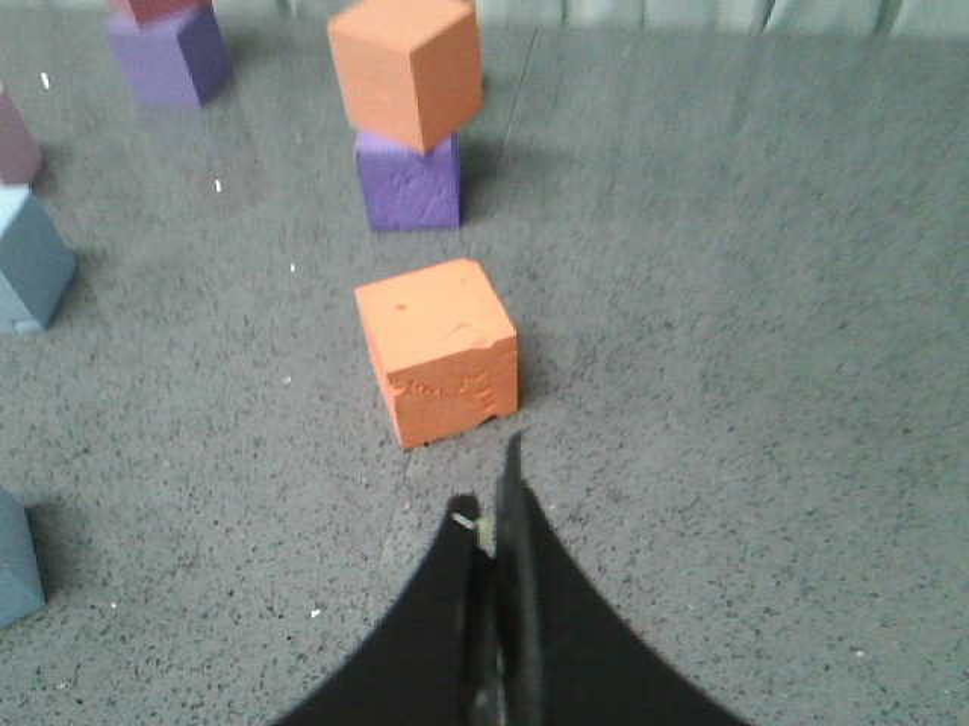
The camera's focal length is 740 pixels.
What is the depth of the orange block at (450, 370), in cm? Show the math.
Real size ~ 8.2 cm
Edge pixels: (419, 271), (469, 427)
Size in pixels = sqrt((469 - 419)**2 + (427 - 271)**2) = 164 px
Distance = focal length * real size / size in pixels = 740 * 8.2 / 164 = 37.0 cm
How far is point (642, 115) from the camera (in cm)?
56.8
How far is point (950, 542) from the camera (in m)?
0.324
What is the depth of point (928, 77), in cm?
58.2
